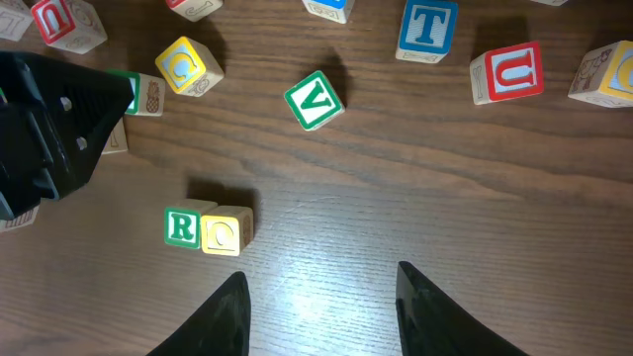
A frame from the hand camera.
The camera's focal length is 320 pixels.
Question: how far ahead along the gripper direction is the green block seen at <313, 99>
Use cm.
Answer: 14.1 cm

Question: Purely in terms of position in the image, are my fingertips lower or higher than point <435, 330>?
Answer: higher

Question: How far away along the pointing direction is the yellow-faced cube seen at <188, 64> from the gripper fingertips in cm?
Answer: 16.3 cm

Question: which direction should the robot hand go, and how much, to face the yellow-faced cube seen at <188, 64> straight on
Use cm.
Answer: 8.8 cm to the left; 4.9 cm up

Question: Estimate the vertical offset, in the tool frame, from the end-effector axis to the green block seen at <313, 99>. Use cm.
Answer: 3.0 cm up

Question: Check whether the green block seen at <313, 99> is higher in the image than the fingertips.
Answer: yes

